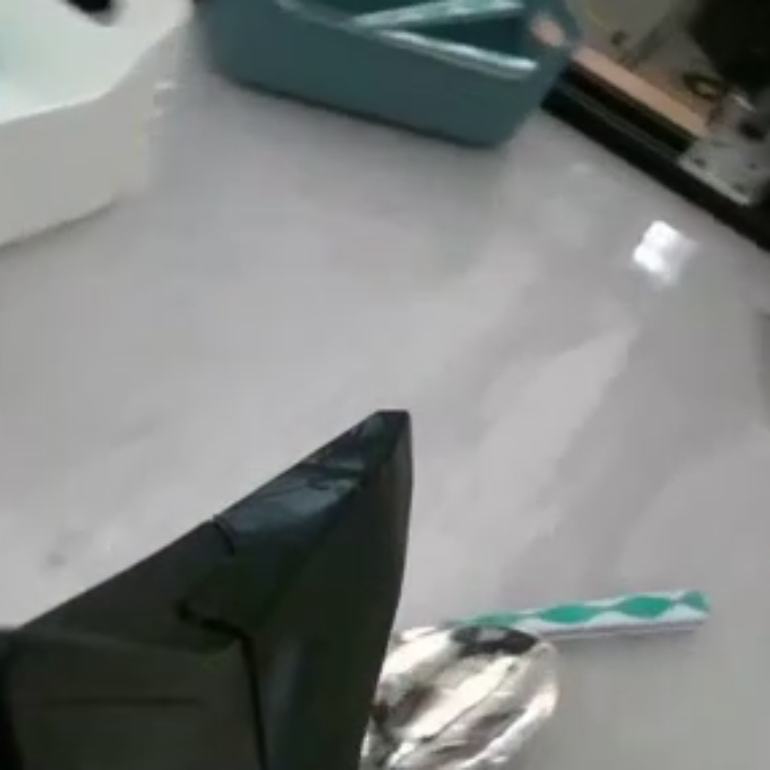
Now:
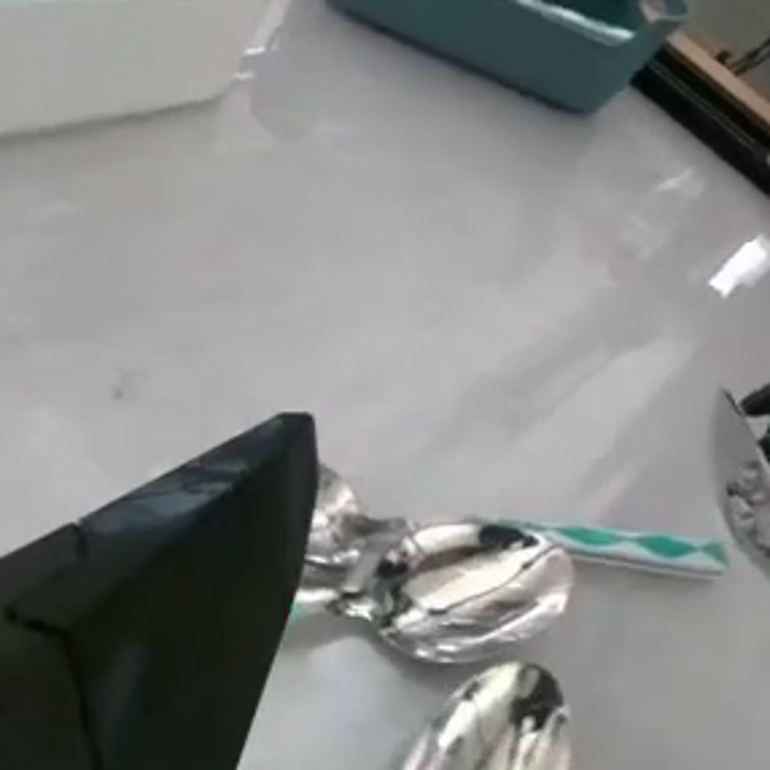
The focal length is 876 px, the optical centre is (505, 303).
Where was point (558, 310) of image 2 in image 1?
[499, 367]
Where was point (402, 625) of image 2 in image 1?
[395, 762]
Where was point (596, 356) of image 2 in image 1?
[544, 409]
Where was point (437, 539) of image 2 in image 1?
[416, 661]
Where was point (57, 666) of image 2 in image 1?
on the gripper
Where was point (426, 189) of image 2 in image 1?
[346, 260]
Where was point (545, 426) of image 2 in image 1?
[504, 498]
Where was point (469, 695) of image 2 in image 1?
out of view
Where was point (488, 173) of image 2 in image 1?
[407, 230]
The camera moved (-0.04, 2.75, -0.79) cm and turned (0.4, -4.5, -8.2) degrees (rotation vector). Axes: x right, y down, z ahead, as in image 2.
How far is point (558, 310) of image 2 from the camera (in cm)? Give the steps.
Same point in image 1: (499, 367)
Lens distortion: small
Corrected for the turn = (499, 367) rotated by (-0.4, 4.5, 8.2) degrees = (558, 377)
Shift in y = 377 - 310 = 67 px
Pixels from centre = 377 - 303 = 74 px
Depth = (focal length * move down - pixels from centre * move ahead) / shift = (876 * 2.75 - 74 * (-0.79)) / 67 = (2409 - (-58.46)) / 67 = 2467.46 / 67 = 36.8 cm
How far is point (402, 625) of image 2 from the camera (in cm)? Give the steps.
Same point in image 1: (395, 762)
Lens distortion: small
Corrected for the turn = (395, 762) rotated by (-0.4, 4.5, 8.2) degrees = (400, 750)
Shift in y = 750 - 625 = 125 px
Pixels from centre = 750 - 303 = 447 px
Depth = (focal length * move down - pixels from centre * move ahead) / shift = (876 * 2.75 - 447 * (-0.79)) / 125 = (2409 - (-353.13)) / 125 = 2762.13 / 125 = 22.1 cm
